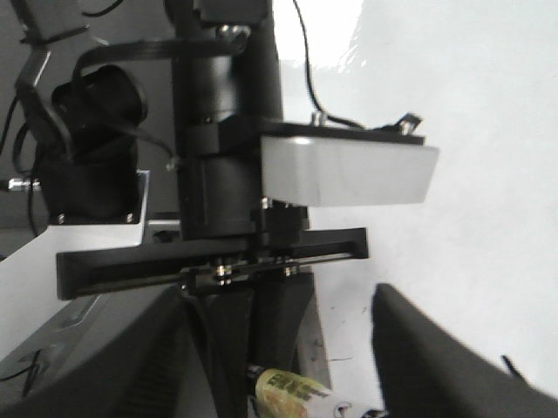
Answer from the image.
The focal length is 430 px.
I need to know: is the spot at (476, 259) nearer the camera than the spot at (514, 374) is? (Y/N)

N

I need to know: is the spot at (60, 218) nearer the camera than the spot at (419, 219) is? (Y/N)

N

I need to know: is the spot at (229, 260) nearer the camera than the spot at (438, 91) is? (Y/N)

Y

